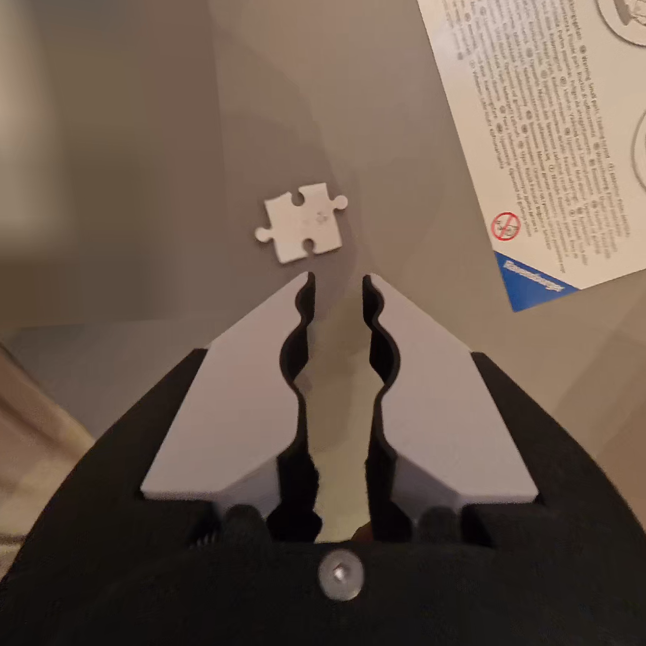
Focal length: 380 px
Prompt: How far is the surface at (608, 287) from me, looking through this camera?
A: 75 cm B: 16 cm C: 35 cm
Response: B: 16 cm

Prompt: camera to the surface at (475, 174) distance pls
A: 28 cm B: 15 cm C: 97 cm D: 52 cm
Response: B: 15 cm

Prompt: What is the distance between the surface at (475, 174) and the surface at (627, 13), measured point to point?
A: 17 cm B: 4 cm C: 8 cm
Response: C: 8 cm

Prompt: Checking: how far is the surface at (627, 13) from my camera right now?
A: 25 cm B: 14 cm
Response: B: 14 cm

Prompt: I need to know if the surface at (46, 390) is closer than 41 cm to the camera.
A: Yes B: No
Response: A: Yes

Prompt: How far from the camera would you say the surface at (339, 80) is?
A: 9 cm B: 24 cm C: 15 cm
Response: C: 15 cm

